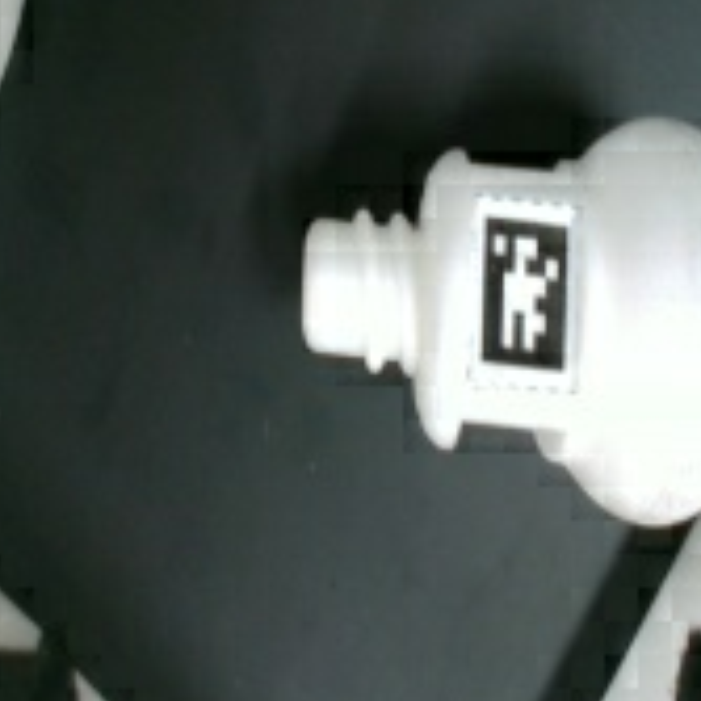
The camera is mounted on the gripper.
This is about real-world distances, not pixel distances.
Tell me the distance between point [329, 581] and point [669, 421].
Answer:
103mm
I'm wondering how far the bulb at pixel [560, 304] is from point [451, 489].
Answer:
62mm
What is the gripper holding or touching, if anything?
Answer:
Nothing that can be seen
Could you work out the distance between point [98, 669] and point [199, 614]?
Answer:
31mm
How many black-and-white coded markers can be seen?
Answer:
One
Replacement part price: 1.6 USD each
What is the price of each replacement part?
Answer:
1.6 USD
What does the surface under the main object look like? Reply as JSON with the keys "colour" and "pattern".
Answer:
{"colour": "dark grey", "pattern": "plain"}
